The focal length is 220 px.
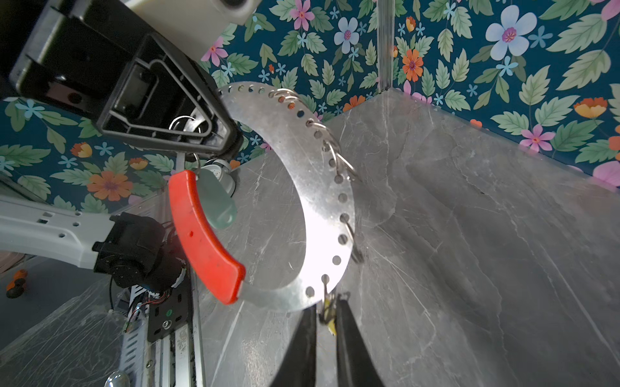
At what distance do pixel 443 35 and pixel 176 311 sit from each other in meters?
0.814

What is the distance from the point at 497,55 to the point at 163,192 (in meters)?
0.892

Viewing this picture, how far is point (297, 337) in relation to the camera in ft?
0.233

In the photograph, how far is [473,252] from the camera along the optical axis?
13.91 inches

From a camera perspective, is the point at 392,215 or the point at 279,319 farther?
the point at 392,215

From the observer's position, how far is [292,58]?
629mm

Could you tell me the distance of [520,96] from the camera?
0.463 m

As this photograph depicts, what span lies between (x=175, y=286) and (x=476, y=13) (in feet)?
2.639

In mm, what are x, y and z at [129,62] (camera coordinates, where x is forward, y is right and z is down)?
(129, -116, -69)

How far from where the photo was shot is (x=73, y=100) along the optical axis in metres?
0.128

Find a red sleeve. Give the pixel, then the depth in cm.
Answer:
(204, 241), 11.3 cm

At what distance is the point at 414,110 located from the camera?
641 millimetres

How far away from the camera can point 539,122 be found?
0.453 metres

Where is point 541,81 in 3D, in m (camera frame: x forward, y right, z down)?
(0.422, 0.421, -0.192)

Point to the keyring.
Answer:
(322, 207)

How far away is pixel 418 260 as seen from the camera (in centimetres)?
36.2

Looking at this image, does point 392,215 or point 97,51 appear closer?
point 97,51

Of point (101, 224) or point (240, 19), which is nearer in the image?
point (240, 19)

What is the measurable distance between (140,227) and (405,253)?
0.441 metres
